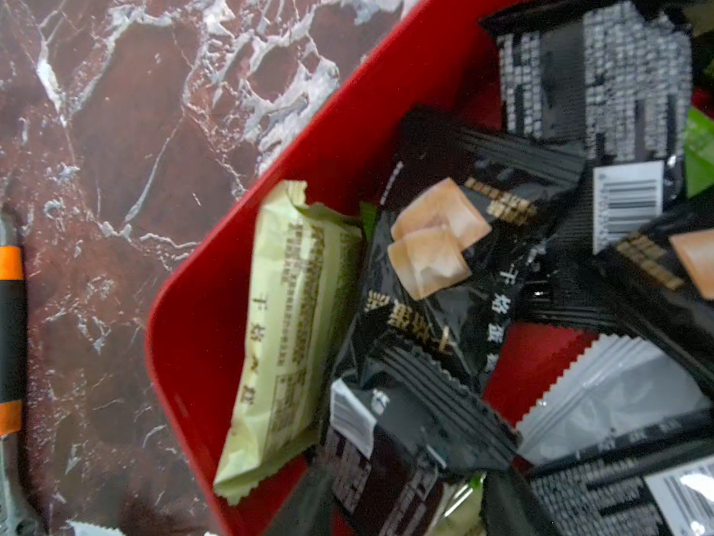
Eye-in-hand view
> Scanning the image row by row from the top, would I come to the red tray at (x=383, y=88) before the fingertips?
Yes.
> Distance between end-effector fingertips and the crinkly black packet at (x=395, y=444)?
It's 1.0 cm.
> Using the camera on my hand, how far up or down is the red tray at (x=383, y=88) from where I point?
I'd say 8.1 cm up.
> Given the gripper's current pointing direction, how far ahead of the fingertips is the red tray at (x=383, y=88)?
Looks like 4.4 cm.
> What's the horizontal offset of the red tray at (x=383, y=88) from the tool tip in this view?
My estimate is 0.6 cm left.
